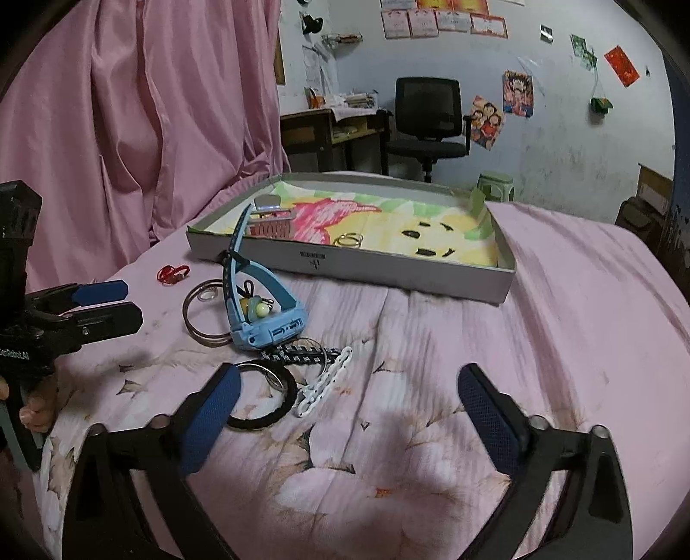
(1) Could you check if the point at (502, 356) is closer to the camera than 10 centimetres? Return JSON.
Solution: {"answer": false}
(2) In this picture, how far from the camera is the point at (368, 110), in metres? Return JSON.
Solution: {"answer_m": 1.211}
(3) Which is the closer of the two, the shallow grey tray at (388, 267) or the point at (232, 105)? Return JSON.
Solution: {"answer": "shallow grey tray at (388, 267)"}
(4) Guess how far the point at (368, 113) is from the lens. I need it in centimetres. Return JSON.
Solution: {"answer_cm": 119.6}
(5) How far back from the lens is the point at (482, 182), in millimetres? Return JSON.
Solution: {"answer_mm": 1559}
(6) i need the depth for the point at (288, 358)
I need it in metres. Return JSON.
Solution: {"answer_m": 0.173}
